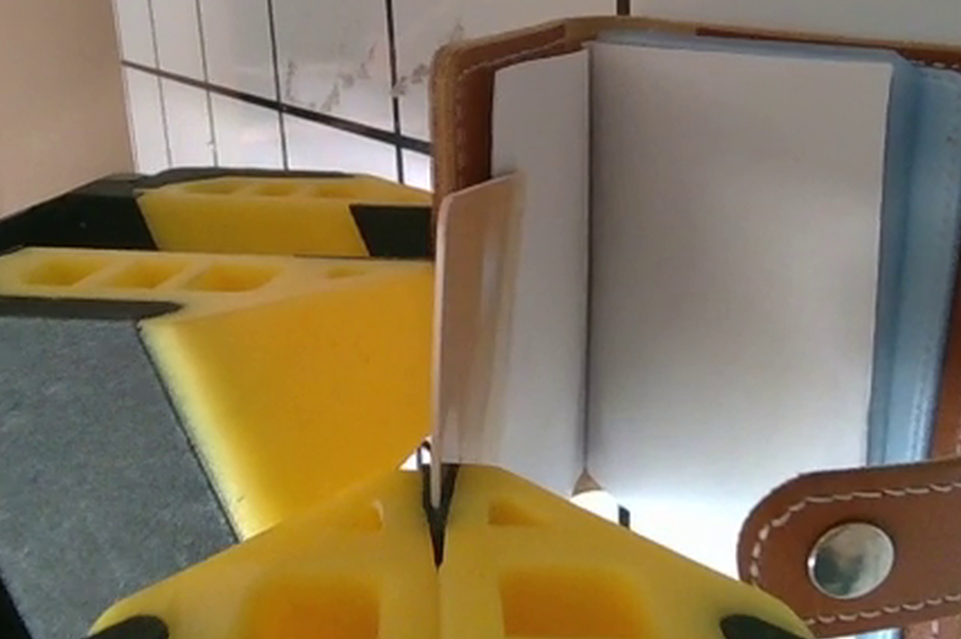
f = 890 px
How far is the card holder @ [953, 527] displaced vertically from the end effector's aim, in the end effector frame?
10mm down
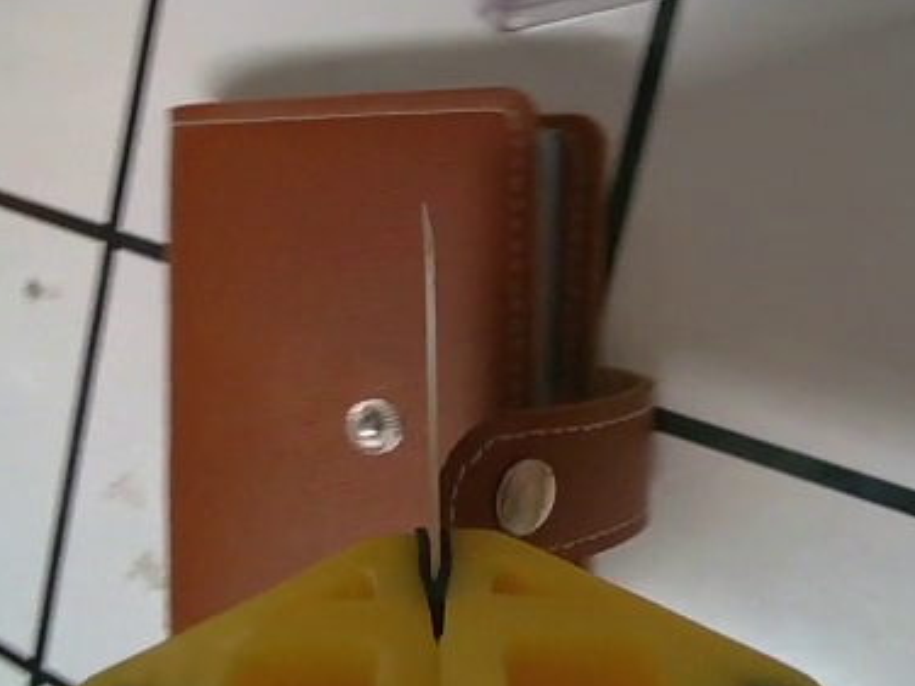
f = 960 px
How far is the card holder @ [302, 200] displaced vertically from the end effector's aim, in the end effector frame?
9mm up
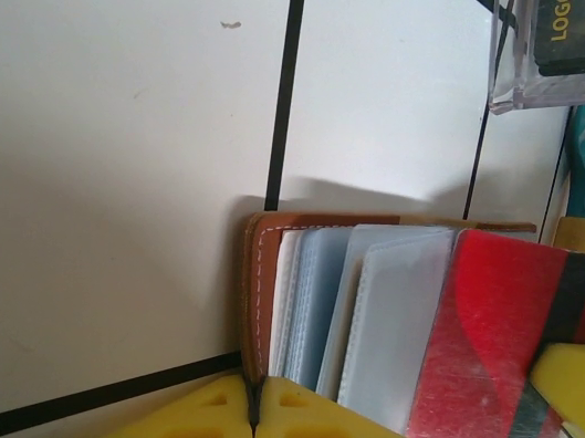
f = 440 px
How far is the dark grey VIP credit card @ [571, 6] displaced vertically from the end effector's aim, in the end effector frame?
78mm up
